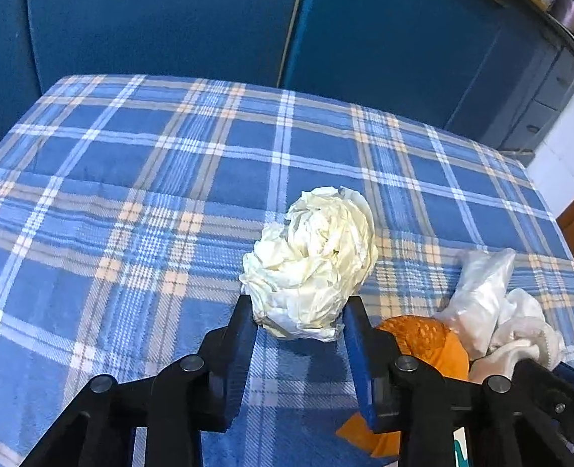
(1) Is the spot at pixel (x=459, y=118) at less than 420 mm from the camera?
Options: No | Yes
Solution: No
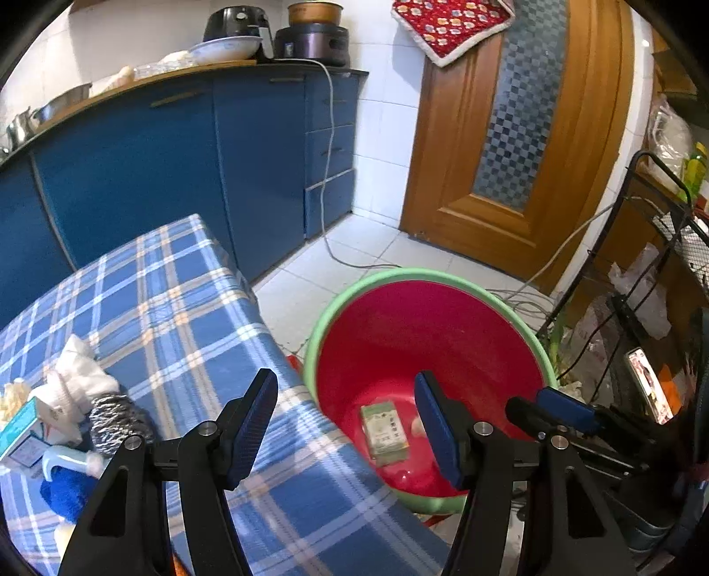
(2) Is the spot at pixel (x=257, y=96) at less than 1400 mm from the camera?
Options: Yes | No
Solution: Yes
